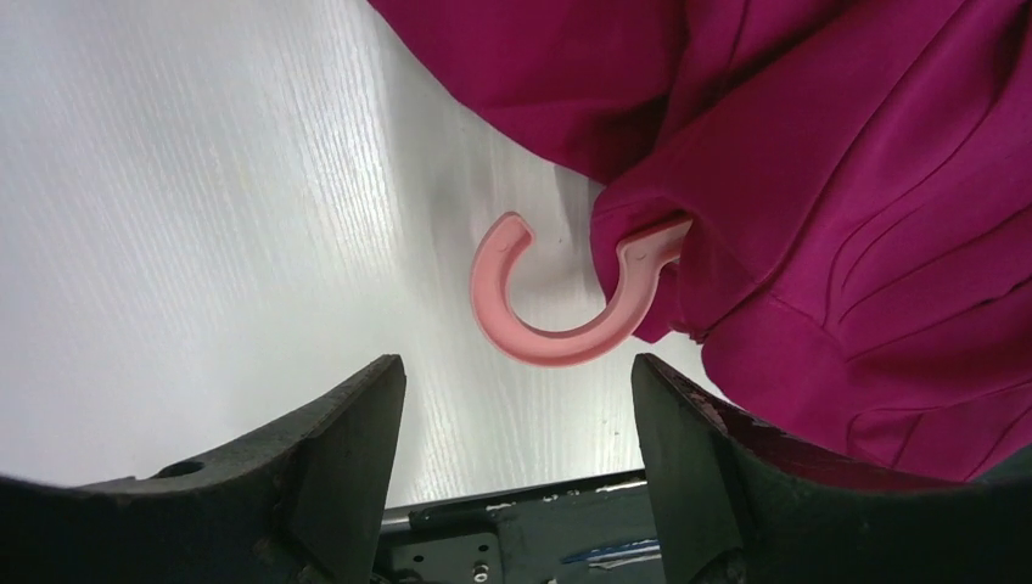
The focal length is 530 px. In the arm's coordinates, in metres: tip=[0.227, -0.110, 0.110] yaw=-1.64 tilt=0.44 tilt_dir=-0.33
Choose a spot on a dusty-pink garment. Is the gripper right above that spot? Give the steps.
Dusty-pink garment: at (814, 122)
Spot straight below the gripper: (499, 271)
Gap right in the image ≈ 0.093 m
Gap up in the image ≈ 0.059 m
Image right, in the arm's axes = (cos(yaw), sin(yaw)) = (cos(-1.64), sin(-1.64)) = (-0.069, -0.998)
Image up, in the arm's axes = (-sin(yaw), cos(yaw)) = (0.998, -0.069)
Move = gap right × image right + gap up × image up = 0.093 × (-0.069, -0.998) + 0.059 × (0.998, -0.069) = (0.052, -0.097) m
New position = tip + move = (0.227, -0.110) + (0.052, -0.097) = (0.279, -0.207) m
Length of the move = √(0.052² + (-0.097)²) = 0.110 m
Lined up (within 0.02 m)? 0.110 ≥ 0.02, so no
